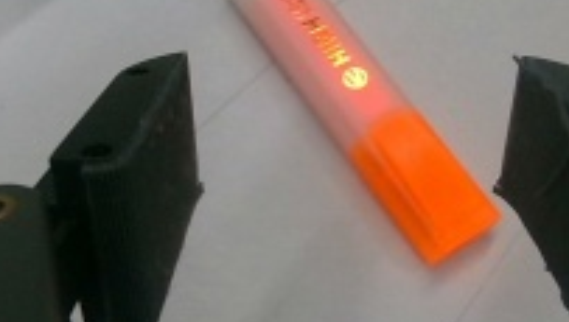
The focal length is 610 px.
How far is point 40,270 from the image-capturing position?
66 millimetres

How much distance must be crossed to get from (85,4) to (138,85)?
4.84 inches

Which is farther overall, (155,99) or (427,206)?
(427,206)

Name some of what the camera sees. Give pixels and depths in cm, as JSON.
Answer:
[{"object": "orange plastic highlighter", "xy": [354, 99], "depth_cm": 17.5}]

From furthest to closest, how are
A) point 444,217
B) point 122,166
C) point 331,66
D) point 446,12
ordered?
point 446,12 → point 331,66 → point 444,217 → point 122,166

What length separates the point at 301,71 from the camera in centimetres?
18.4

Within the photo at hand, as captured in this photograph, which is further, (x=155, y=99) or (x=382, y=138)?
(x=382, y=138)

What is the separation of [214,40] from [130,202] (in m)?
0.13

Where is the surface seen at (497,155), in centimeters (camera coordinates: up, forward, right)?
(0.2, 18.3, 6.5)

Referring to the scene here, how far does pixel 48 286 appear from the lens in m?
0.06

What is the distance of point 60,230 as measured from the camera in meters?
0.08

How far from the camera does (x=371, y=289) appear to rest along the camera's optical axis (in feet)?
0.53

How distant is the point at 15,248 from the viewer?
69 millimetres

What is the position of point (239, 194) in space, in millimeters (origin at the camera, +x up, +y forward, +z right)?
(-10, 175, -13)

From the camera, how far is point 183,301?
160 millimetres

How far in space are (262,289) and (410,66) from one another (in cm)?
8.8

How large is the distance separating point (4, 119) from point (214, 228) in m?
0.07

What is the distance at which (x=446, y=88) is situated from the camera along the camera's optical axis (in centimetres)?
19.4
